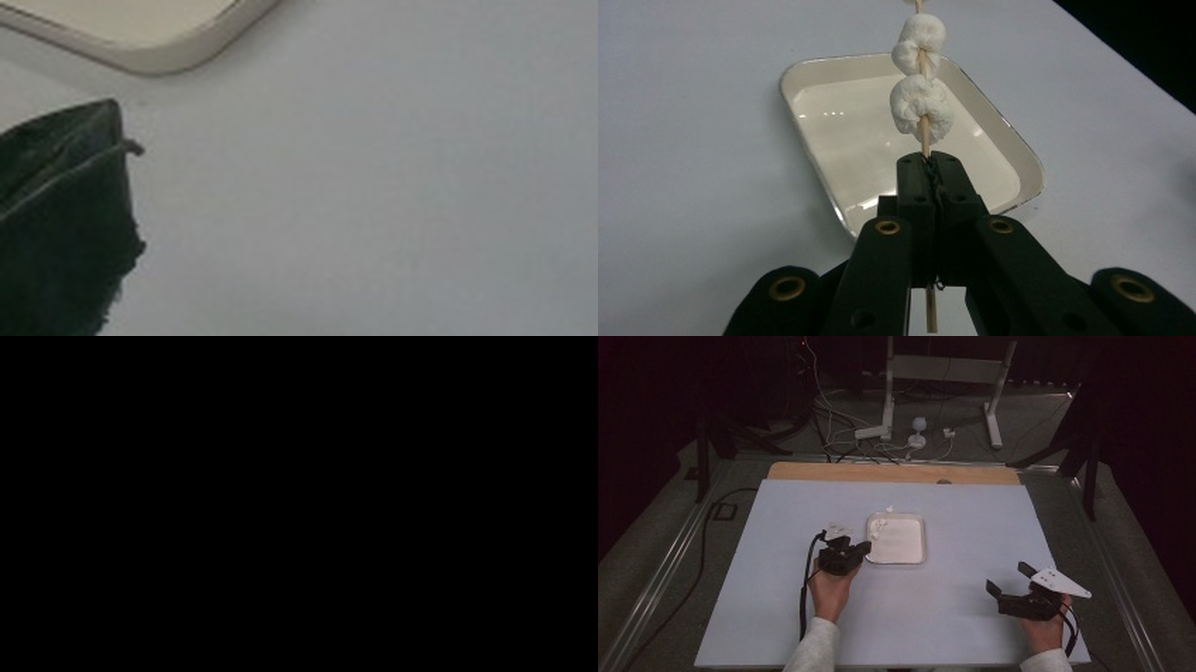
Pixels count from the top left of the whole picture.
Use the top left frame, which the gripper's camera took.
Tell me how far into the scene the surface at x=498, y=211 sits, measured from the camera. Measure in mm.
Answer: 205 mm
Who's farther from the camera here, the surface at x=21, y=253 or the surface at x=541, y=141?
Answer: the surface at x=541, y=141
I'm checking: the surface at x=256, y=124 further than 330 mm from the camera? Yes or no?
Answer: no
How far is the surface at x=93, y=12 from me, looking through this camera? Measure in mm.
Answer: 316 mm
How far is the surface at x=310, y=110 from where the picture was taken? Measure in mm.
Answer: 251 mm
